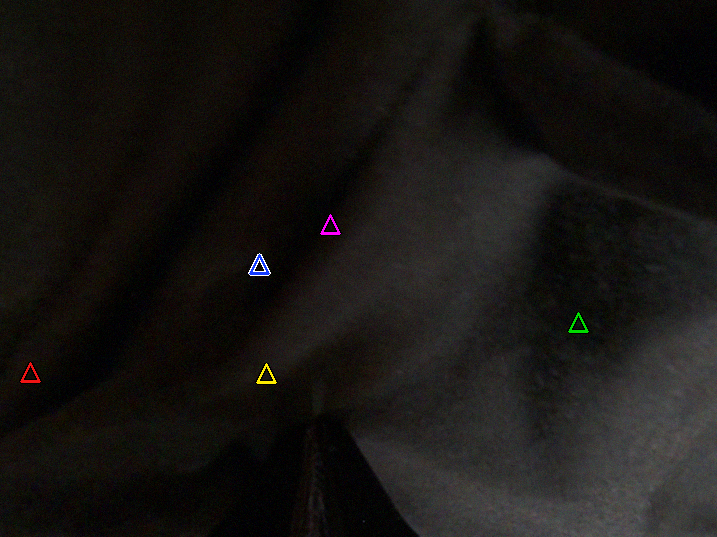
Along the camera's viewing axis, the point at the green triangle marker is 3.8 inches out.
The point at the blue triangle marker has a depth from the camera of 3.2 inches.
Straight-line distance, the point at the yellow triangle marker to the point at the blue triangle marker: 0.8 inches.
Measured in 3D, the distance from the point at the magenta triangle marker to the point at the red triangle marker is 2.4 inches.
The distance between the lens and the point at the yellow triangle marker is 3.5 inches.
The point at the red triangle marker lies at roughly 3.3 inches from the camera.
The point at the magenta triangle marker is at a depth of 3.2 inches.
